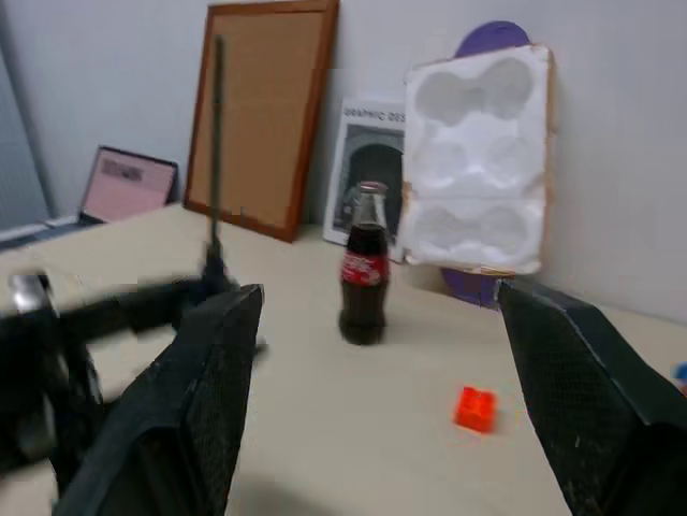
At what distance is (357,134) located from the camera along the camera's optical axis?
68.9cm

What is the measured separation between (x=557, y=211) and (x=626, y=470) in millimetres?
579

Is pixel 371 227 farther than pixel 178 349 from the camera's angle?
Yes

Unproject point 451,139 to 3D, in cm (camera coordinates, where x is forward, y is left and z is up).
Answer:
(55.5, -14.8, 16.0)

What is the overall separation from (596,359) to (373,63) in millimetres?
684

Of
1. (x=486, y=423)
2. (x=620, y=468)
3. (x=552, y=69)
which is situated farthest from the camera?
(x=552, y=69)

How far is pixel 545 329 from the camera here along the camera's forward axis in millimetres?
81

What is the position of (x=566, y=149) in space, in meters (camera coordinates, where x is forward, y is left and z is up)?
(0.545, -0.296, 0.144)

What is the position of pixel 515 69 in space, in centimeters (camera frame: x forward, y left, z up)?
(48.2, -20.4, 22.1)

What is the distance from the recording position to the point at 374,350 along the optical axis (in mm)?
464

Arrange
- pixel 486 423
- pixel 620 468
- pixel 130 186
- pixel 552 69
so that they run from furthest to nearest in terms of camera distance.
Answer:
pixel 130 186 → pixel 552 69 → pixel 486 423 → pixel 620 468

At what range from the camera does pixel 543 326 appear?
0.082m

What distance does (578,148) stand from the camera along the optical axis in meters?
0.538

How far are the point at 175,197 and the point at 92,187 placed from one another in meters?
0.333

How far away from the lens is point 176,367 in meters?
0.065

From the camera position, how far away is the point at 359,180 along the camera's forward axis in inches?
27.10

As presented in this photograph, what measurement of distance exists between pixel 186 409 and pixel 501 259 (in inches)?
19.55

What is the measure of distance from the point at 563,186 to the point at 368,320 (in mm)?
329

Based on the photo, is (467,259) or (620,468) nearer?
(620,468)

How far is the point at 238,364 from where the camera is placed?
0.084 m

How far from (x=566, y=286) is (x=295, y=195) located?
0.438m

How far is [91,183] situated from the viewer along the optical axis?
117.6cm

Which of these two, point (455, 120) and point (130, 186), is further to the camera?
point (130, 186)
